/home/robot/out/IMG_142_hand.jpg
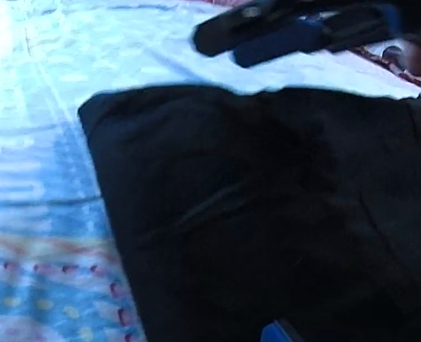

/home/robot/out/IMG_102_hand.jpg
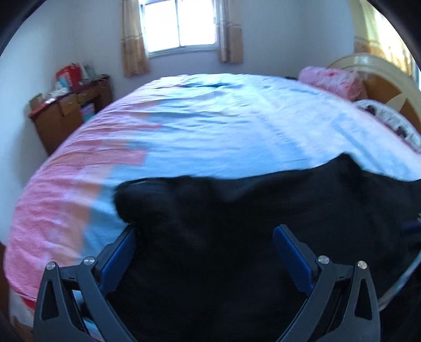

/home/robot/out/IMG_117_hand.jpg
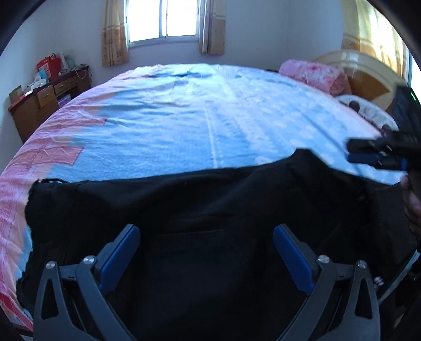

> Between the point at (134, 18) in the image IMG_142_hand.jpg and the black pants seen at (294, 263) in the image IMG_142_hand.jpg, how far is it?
roughly 64.5 centimeters
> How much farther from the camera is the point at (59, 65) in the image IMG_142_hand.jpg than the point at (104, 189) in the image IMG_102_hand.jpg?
15.1 centimeters
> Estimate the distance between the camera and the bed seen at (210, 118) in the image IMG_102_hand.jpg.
roughly 35.3 centimeters
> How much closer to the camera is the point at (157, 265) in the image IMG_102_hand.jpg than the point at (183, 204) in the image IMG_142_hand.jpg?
4.3 centimeters
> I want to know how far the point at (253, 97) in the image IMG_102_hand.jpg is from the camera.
roughly 50.3 centimeters
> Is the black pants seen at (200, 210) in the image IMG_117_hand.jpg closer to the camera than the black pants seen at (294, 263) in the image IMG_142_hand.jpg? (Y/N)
Y
